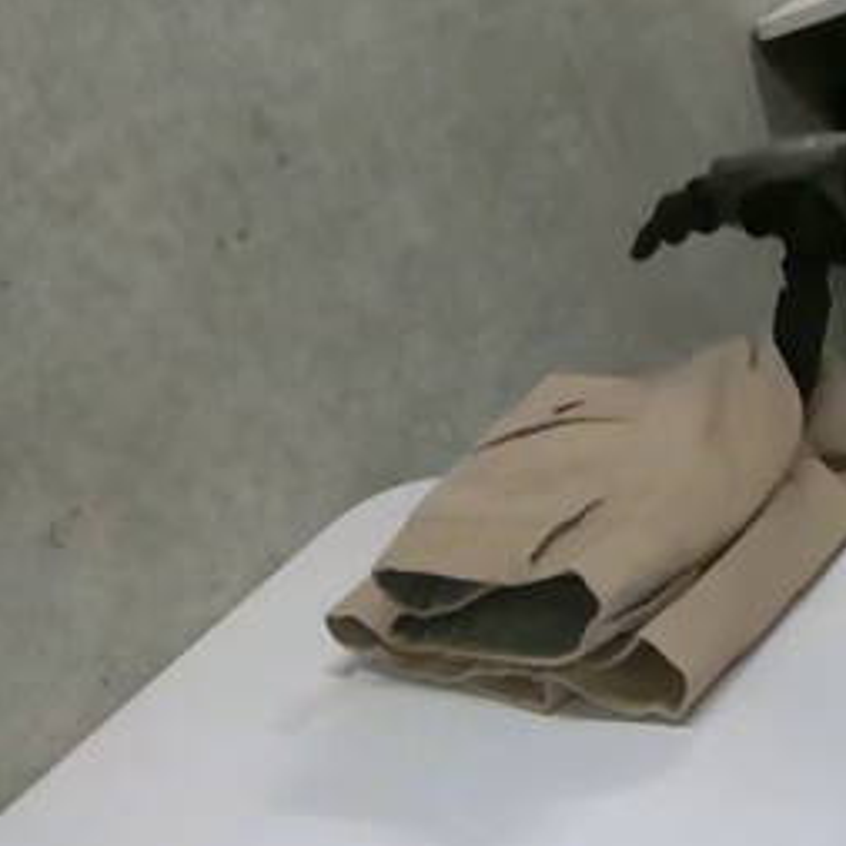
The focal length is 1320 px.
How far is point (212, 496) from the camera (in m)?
0.847
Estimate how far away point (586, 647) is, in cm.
52.5
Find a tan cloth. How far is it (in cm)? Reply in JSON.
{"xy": [633, 526], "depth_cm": 55.2}
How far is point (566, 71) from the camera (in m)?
1.335
